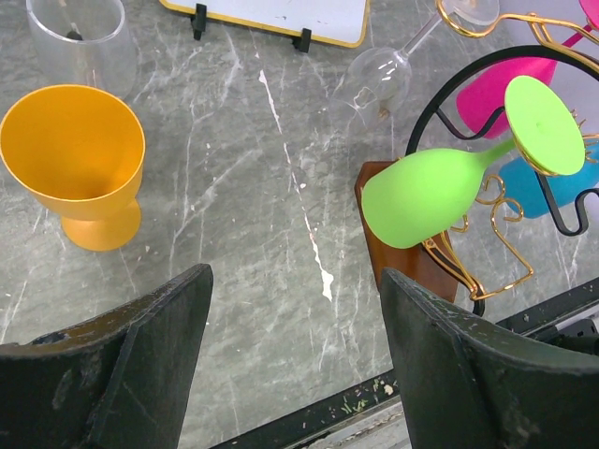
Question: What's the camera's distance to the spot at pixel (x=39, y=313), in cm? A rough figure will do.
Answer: Roughly 34 centimetres.

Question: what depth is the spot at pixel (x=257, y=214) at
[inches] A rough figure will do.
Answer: Roughly 18 inches.

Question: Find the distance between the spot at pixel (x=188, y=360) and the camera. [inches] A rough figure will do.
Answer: Roughly 5 inches.

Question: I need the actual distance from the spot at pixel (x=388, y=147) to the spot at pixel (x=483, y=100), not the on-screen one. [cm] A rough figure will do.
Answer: Roughly 14 centimetres.

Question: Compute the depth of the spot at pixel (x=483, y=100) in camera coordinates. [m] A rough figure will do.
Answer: Roughly 0.46 metres.

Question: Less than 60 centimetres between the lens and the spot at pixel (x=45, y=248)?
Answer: Yes.

